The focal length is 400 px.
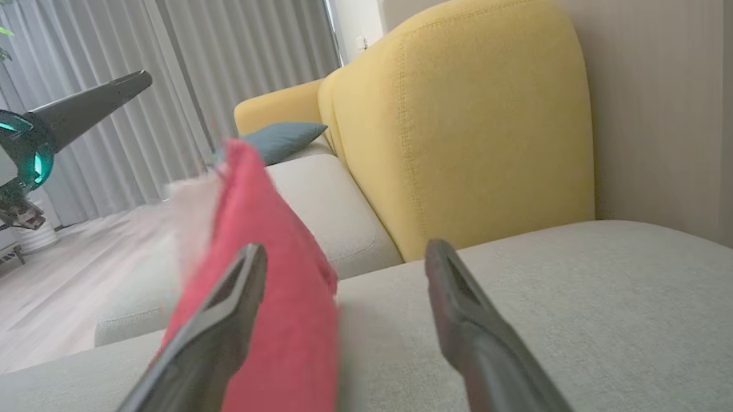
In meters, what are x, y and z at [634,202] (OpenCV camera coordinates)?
(0.388, -0.005, 0.591)

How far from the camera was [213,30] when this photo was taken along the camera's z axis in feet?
11.197

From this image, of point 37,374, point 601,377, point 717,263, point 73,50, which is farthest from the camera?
point 73,50

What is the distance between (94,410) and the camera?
0.331m

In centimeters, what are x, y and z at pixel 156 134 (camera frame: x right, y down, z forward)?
(-193.3, -66.4, 353.0)

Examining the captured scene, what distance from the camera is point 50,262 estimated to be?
8.013 ft

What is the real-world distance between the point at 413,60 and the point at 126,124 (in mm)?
3720

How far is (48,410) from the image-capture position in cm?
34.9

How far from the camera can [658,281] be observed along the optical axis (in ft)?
1.166

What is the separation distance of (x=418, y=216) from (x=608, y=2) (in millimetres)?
386

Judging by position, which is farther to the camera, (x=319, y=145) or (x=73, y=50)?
(x=73, y=50)

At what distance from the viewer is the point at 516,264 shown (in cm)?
43.1

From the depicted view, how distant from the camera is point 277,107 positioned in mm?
2820

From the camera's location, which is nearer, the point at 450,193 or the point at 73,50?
the point at 450,193

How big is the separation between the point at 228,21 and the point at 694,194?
12.124 ft

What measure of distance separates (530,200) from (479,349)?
58.3 cm

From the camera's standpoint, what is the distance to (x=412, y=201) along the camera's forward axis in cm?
61.9

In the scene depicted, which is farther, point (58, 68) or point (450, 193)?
point (58, 68)

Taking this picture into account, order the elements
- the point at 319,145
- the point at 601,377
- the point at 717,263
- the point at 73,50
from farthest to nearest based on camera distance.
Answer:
1. the point at 73,50
2. the point at 319,145
3. the point at 717,263
4. the point at 601,377

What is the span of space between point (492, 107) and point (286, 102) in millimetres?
2438

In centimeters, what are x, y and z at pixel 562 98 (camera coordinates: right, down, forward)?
(27.7, -15.1, 58.0)

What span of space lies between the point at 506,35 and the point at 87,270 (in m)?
2.409

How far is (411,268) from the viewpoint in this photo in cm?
49.4
